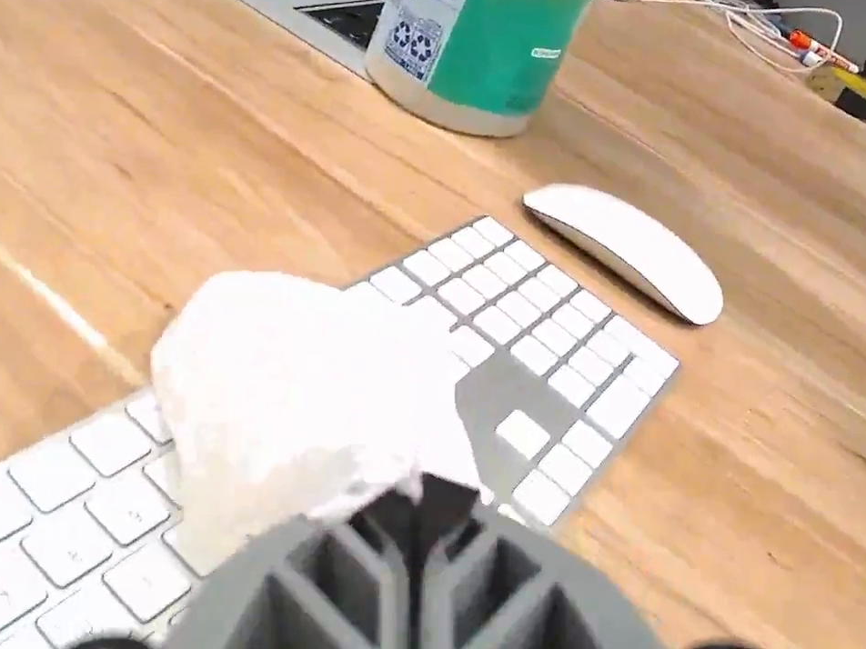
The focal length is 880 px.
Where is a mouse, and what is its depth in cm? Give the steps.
Location: (598, 223)
Opposite edges: (546, 185), (722, 306)
Size in the image = sqrt((722 - 546)**2 + (306 - 185)**2) = 214 px
True size ~ 10.7 cm
Depth = focal length * true size / size in the image = 880 * 10.7 / 214 = 44.0 cm
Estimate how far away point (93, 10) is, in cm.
46.3
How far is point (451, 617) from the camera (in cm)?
9.5
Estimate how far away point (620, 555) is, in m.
0.282
